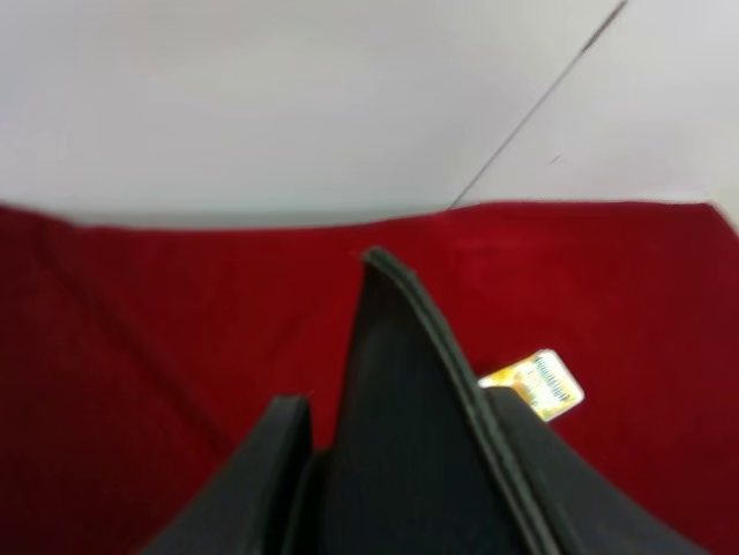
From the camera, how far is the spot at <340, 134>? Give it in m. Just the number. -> 0.436
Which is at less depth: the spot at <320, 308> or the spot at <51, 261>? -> spot at <51, 261>
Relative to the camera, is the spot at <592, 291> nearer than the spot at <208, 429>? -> No.
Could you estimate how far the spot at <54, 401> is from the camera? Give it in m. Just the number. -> 0.342
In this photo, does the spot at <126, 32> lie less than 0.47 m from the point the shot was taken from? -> Yes.
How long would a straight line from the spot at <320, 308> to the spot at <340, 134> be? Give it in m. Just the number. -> 0.109
